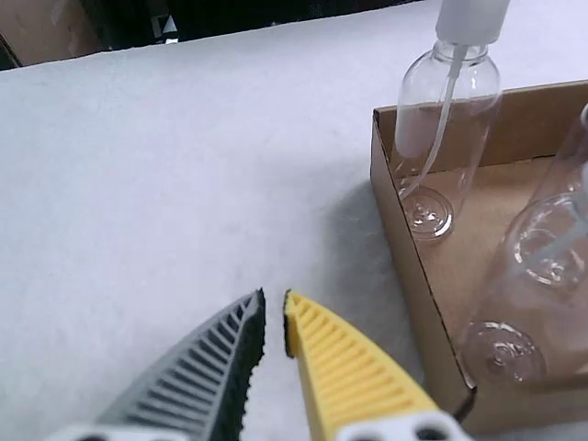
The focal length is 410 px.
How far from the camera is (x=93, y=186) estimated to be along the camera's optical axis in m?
0.29

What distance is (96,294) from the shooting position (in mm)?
232

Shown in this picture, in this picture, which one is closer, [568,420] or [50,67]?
[568,420]

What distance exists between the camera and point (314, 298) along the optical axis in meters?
0.21

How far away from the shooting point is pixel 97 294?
0.761 ft

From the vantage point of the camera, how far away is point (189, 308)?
22.0 cm

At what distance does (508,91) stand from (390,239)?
9.7 cm

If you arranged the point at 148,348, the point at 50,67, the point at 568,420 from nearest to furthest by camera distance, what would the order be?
the point at 568,420
the point at 148,348
the point at 50,67

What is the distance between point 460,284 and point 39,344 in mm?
219

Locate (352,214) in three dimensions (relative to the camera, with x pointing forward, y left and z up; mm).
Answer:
(243, -34, 5)

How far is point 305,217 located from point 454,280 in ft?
0.29

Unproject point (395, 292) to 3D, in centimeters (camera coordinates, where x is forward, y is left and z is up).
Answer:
(21.0, -5.1, -3.6)

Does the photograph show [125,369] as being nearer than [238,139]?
Yes

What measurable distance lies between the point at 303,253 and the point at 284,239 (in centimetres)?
1.5

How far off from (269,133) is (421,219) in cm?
13.1

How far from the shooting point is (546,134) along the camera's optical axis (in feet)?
0.78

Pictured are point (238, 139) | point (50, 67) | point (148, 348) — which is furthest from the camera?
point (50, 67)

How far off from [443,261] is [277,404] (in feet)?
0.36

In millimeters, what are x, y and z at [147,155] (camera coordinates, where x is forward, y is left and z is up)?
(300, 106, 48)

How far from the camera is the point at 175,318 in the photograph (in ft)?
0.71

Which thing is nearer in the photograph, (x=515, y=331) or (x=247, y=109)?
(x=515, y=331)

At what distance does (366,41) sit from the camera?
1.159 ft

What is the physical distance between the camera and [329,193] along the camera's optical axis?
0.26m
